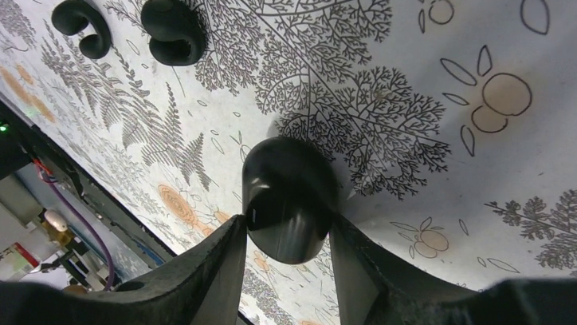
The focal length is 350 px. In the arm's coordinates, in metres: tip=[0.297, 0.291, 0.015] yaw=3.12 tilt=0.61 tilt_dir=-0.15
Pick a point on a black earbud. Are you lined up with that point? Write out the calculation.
Black earbud: at (74, 13)
Spot straight below the gripper: (288, 220)
Error right in the image ≈ -0.120 m
Error up in the image ≈ 0.061 m
Image right, in the arm's axes = (cos(yaw), sin(yaw)) = (cos(3.12), sin(3.12)) = (-1.000, 0.022)
Image up, in the arm's axes = (-sin(yaw), cos(yaw)) = (-0.022, -1.000)
Move = error right * image right + error up * image up = -0.120 * (-1.000, 0.022) + 0.061 * (-0.022, -1.000) = (0.119, -0.064) m
New position = tip + move = (0.297, 0.291) + (0.119, -0.064) = (0.416, 0.227) m
Distance to move = sqrt(0.119^2 + (-0.064)^2) = 0.135 m
Lined up (within 0.02 m)? 0.135 >= 0.02, so no
